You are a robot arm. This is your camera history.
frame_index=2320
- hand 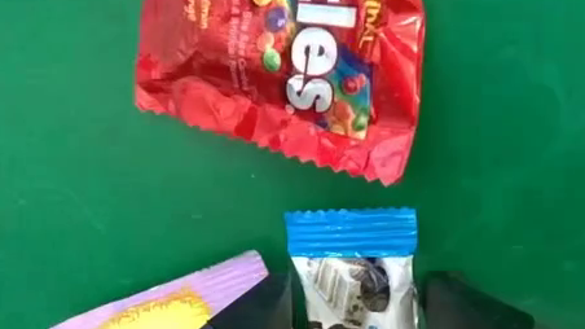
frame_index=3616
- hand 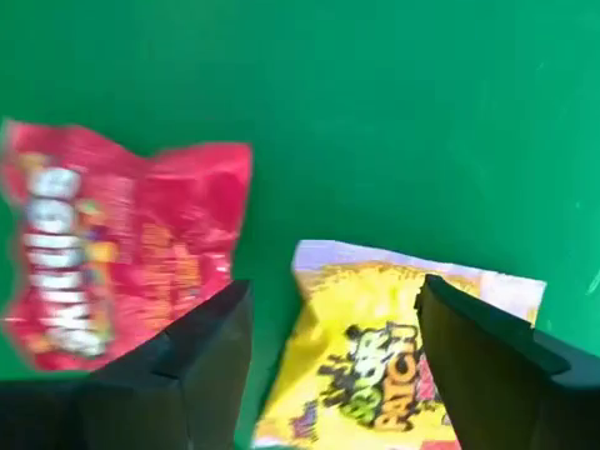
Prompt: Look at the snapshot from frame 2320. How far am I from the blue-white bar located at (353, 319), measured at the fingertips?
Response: 1.1 centimetres, roughly.

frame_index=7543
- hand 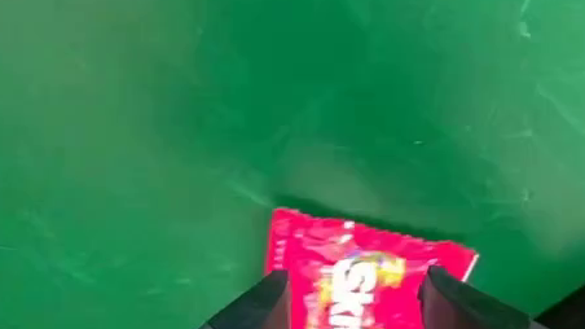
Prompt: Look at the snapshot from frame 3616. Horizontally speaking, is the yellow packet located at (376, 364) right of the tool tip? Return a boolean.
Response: true

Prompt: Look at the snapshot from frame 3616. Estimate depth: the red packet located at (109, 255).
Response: 11.0 centimetres from the camera.

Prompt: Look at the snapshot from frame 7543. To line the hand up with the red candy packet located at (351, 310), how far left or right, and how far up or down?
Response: 0.1 centimetres left and 2.3 centimetres down, then it's aligned.

